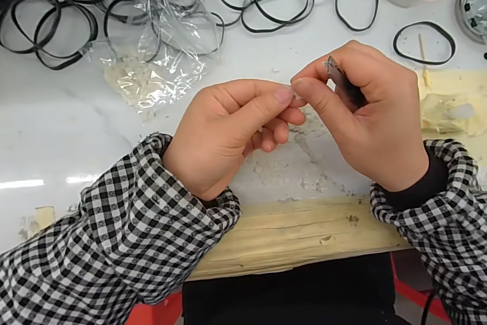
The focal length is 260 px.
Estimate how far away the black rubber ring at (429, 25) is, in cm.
28.5
